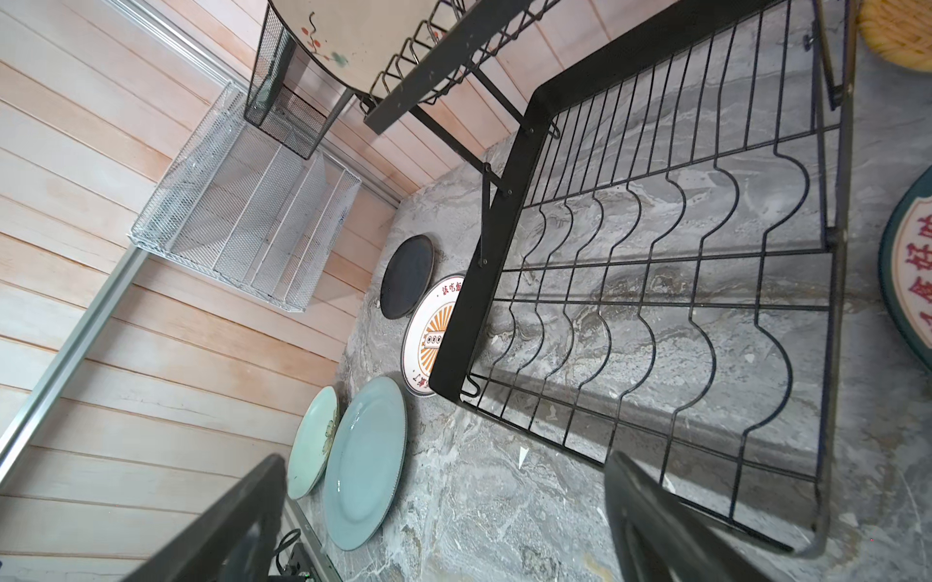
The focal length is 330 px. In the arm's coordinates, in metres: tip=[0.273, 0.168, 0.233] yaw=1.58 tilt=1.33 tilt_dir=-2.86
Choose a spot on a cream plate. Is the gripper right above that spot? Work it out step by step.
Cream plate: at (428, 322)
Spot straight below the gripper: (698, 539)
Offset right in the image ≈ -0.258 m
Offset up in the image ≈ 0.296 m
Image right, in the arm's axes = (cos(yaw), sin(yaw)) = (cos(1.58), sin(1.58)) = (-0.009, 1.000)
Image up, in the arm's axes = (-sin(yaw), cos(yaw)) = (-1.000, -0.009)
Move = offset right · image right + offset up · image up = -0.258 · (-0.009, 1.000) + 0.296 · (-1.000, -0.009) = (-0.294, -0.261) m
Target = tip + move = (0.273, 0.168) + (-0.294, -0.261) = (-0.021, -0.093) m
Distance to move = √((-0.294)² + (-0.261)²) = 0.393 m
Lined up (within 0.02 m)? 0.393 ≥ 0.02, so no
